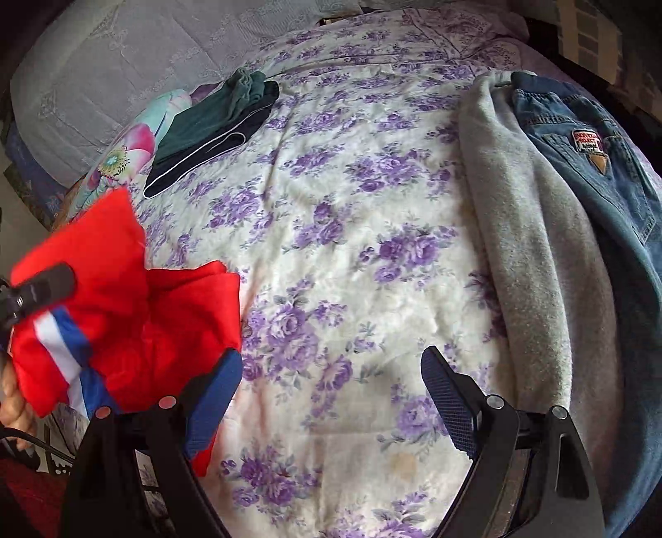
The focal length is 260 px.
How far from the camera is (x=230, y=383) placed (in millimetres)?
96

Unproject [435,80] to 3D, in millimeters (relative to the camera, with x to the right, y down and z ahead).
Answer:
(165, -323, 288)

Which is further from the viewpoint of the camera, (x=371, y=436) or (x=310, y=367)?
(x=310, y=367)

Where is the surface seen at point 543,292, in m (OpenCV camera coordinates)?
(0.110, 0.005, 0.099)

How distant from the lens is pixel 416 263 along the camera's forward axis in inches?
6.09

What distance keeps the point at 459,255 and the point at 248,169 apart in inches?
9.87

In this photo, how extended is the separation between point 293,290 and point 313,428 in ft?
0.30

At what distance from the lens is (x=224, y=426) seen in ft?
0.45

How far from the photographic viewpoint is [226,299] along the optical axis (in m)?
0.17

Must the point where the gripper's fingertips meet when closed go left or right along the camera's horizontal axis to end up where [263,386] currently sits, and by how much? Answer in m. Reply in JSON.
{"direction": "left", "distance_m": 0.044}

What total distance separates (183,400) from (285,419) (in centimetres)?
7.7

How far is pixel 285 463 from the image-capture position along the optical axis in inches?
4.62

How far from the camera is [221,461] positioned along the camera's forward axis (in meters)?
0.12

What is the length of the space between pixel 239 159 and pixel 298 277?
21.9 centimetres

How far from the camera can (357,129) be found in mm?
256

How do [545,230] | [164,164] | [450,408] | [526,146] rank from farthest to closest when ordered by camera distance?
[164,164], [526,146], [545,230], [450,408]

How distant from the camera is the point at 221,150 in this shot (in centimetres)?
32.6

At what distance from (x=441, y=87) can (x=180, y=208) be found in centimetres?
41.1

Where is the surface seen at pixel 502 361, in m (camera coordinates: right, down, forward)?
(0.089, 0.042, 0.108)

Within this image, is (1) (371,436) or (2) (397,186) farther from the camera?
(2) (397,186)

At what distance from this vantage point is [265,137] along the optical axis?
0.31m

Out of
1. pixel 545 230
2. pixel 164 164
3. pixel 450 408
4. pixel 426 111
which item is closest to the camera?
pixel 450 408

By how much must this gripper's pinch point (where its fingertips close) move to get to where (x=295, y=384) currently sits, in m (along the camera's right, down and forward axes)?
(-0.023, 0.024, 0.011)

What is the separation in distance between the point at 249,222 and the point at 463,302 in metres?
0.19

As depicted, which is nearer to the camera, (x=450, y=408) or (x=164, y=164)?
(x=450, y=408)

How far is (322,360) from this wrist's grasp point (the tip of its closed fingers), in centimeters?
1.8

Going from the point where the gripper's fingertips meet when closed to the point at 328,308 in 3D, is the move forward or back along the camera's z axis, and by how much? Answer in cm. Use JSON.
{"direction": "forward", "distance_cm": 3.1}
